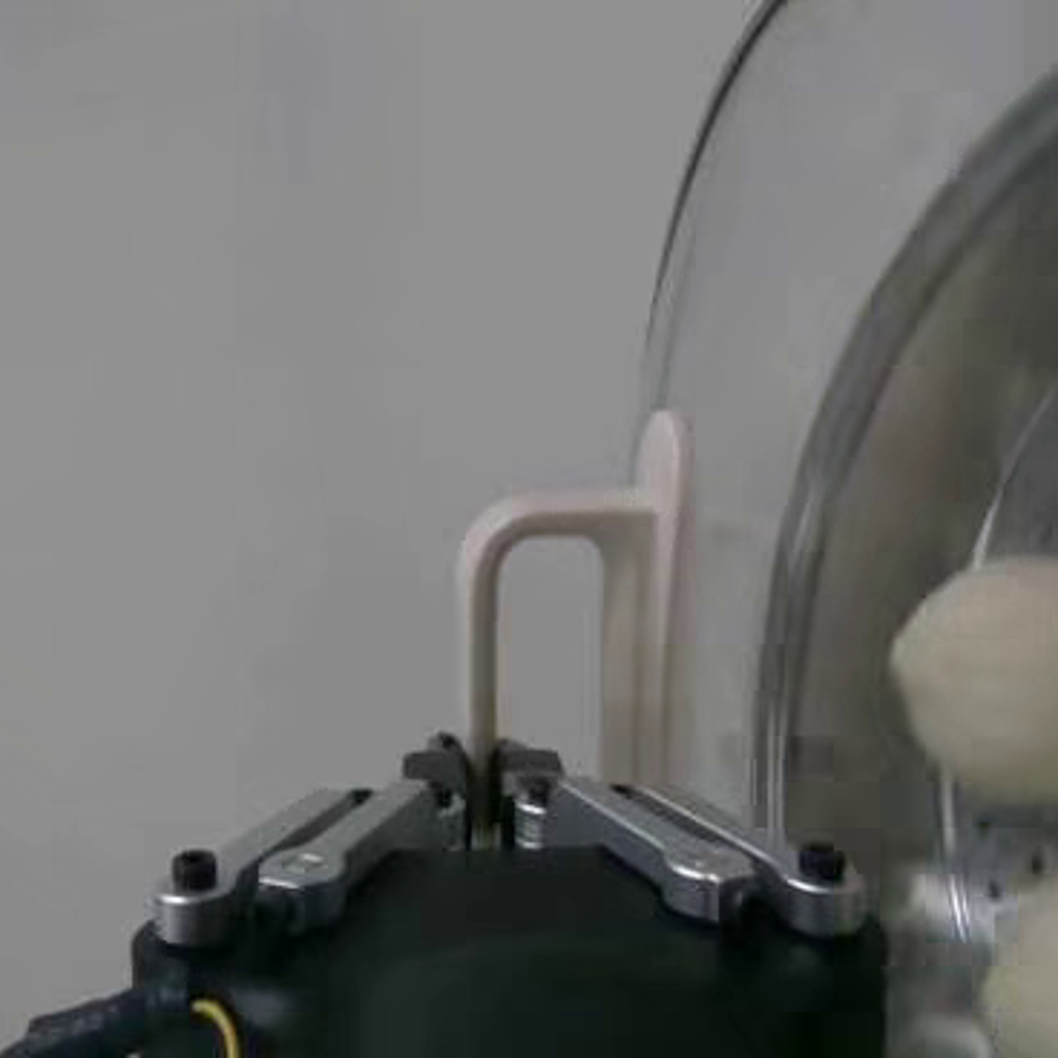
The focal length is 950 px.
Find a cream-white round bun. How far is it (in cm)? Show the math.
Position in the image: (1016, 662)
Endpoints: (1014, 559), (1014, 803)
Size in the image = 803 - 559 = 244 px
Actual size ~ 7.3 cm
Depth = focal length * actual size / size in the image = 950 * 7.3 / 244 = 28.4 cm
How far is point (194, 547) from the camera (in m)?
0.540
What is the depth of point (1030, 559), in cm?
29.3
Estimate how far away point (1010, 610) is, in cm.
27.8
